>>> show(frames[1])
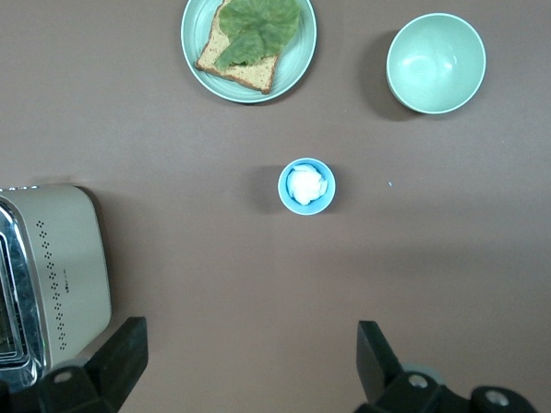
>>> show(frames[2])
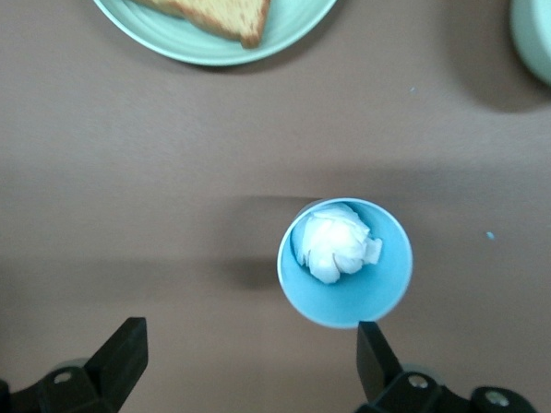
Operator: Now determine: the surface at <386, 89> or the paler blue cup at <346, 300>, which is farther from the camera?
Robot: surface at <386, 89>
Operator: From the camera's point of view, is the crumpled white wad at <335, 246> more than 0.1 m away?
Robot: yes
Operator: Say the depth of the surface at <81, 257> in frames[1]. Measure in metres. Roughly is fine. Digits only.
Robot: 0.51
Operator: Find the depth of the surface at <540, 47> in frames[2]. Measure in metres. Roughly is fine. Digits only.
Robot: 0.23
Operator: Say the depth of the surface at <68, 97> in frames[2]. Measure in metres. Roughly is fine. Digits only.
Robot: 0.27
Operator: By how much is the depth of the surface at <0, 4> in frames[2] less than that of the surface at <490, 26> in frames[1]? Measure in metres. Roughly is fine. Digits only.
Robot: 0.27
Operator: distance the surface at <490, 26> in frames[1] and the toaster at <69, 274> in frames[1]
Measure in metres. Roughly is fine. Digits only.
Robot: 0.71
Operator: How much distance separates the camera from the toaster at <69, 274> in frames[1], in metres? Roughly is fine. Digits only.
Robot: 0.48
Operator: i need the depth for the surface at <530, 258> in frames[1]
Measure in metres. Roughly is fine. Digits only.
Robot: 0.57
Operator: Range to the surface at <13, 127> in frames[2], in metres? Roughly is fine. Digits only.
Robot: 0.27
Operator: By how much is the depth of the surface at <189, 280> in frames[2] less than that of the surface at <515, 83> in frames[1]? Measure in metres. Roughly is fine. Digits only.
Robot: 0.25
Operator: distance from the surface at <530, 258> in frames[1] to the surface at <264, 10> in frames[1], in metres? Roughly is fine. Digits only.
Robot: 0.56
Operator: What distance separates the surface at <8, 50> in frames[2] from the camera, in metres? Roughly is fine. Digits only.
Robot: 0.27
